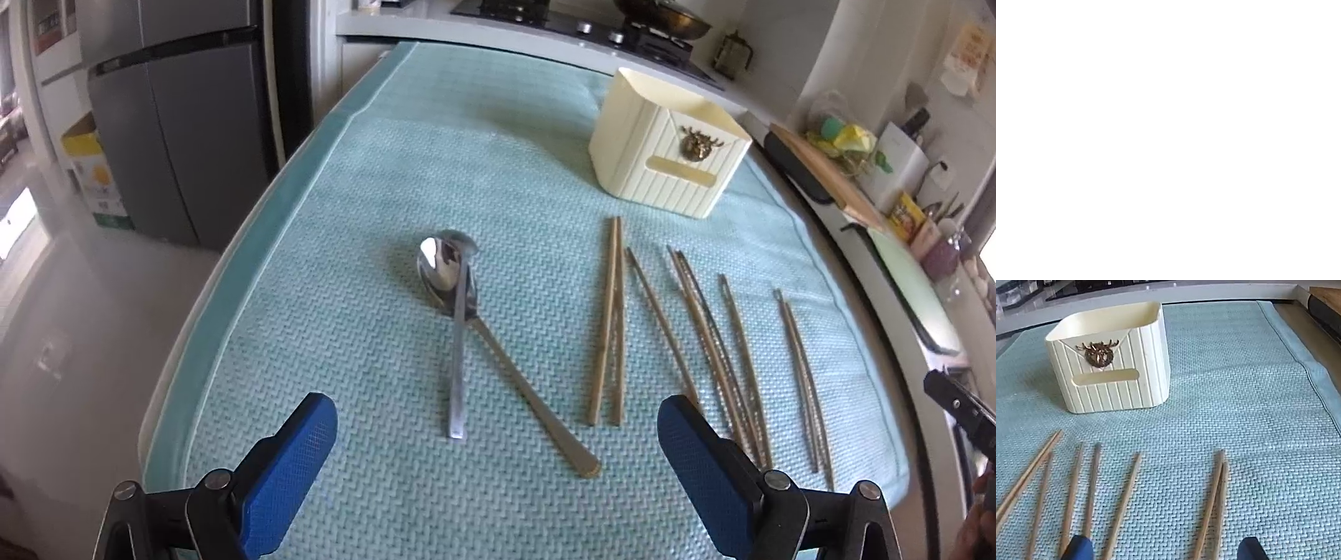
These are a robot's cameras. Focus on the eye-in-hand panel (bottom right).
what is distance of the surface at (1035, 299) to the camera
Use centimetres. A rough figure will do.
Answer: 106 cm
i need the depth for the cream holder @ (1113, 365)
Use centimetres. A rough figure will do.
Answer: 42 cm
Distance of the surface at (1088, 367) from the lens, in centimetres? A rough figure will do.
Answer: 42 cm
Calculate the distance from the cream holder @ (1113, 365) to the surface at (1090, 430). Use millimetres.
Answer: 94 mm
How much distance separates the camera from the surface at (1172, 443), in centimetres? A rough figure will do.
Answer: 39 cm
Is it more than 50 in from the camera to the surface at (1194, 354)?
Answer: Nope
